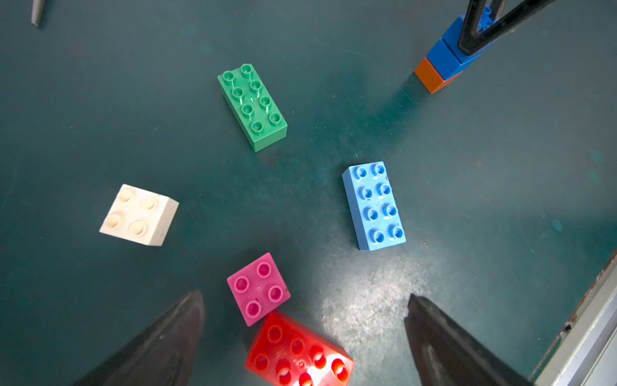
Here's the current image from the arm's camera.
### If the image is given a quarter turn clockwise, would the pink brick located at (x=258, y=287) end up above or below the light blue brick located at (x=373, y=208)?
above

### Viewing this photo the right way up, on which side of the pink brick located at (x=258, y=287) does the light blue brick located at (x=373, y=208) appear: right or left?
right

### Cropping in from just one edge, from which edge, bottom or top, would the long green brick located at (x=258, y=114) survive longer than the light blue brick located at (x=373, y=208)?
bottom

